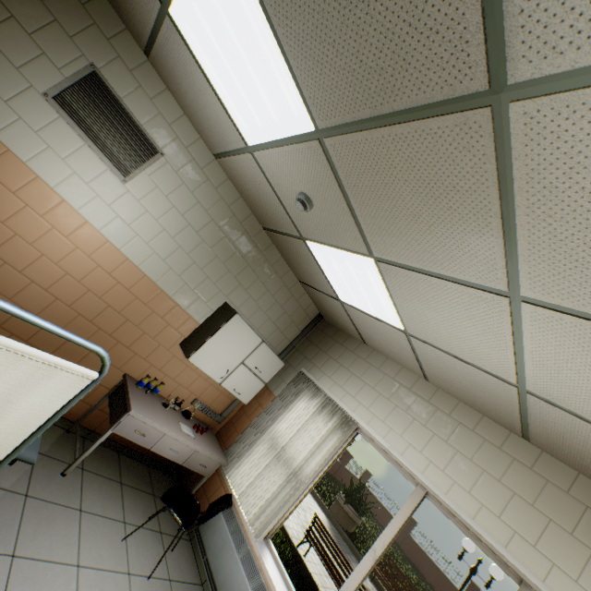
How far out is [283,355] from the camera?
15.6 feet

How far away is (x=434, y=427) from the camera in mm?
3146

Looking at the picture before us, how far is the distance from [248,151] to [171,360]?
2702 millimetres

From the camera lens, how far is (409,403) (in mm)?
3441

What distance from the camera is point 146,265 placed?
10.9 ft

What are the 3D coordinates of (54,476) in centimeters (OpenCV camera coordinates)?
(-227, 171, 279)

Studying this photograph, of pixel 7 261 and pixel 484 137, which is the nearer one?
pixel 484 137

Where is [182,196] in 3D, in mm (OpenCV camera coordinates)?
(-1263, -1108, 3299)

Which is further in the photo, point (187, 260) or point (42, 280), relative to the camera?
point (187, 260)

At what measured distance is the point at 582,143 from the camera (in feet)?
2.97

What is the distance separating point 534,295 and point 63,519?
3.85 metres

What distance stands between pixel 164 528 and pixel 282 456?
5.02ft

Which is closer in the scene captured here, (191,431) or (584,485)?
(584,485)

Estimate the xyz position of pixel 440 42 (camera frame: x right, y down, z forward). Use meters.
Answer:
(0.48, -0.85, 0.99)

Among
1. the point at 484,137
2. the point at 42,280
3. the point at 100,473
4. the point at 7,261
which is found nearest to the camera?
the point at 484,137

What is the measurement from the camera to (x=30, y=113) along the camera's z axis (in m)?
2.49

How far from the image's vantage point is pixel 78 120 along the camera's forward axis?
265 cm

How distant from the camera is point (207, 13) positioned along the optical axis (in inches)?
67.6

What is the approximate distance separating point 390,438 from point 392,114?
124 inches

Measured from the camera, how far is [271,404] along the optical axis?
4.30m

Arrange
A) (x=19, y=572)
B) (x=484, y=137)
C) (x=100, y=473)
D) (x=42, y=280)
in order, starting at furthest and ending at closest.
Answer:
(x=100, y=473) → (x=42, y=280) → (x=19, y=572) → (x=484, y=137)

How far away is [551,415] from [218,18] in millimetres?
3325

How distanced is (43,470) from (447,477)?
3.78 metres
